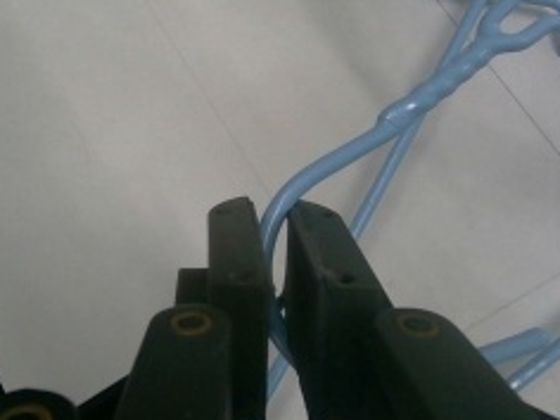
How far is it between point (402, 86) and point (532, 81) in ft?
0.15

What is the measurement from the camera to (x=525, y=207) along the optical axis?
0.596ft

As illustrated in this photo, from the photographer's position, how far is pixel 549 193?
0.601ft

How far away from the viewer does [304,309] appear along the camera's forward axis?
79 millimetres

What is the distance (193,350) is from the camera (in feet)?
0.20

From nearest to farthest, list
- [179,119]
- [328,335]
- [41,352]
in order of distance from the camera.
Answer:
[328,335], [41,352], [179,119]

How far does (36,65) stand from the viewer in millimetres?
184

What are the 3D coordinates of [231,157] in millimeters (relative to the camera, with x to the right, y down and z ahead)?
(-17, -18, 180)

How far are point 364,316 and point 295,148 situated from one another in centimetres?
11.5

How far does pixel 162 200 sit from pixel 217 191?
19mm

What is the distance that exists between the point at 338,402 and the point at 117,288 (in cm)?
11.2

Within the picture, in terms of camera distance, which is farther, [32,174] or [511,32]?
[511,32]

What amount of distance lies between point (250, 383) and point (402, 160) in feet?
0.41

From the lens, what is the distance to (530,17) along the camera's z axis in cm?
19.7

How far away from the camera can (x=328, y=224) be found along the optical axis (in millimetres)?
89

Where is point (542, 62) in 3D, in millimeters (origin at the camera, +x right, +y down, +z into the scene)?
(92, -52, 193)

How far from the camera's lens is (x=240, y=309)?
7.4cm

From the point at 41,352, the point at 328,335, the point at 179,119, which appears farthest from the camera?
the point at 179,119

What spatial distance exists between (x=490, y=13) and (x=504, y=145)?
46mm

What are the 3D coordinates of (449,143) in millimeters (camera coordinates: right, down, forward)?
(58, -23, 185)

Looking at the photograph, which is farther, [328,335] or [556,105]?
[556,105]

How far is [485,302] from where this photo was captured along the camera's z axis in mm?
174
